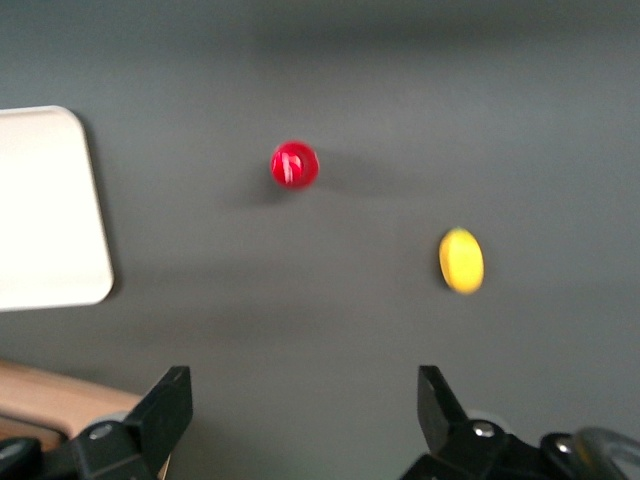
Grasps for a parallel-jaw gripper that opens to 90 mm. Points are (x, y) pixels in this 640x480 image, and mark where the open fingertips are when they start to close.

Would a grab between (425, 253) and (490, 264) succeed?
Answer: Yes

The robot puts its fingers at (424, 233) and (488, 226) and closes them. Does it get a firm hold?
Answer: No

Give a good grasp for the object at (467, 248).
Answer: [[426, 260], [488, 261]]

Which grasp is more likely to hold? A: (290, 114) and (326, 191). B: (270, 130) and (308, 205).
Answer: B

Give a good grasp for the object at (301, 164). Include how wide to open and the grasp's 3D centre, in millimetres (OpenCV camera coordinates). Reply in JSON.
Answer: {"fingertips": [[293, 132], [297, 196]], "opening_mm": 67, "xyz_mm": [-31, -80, 412]}

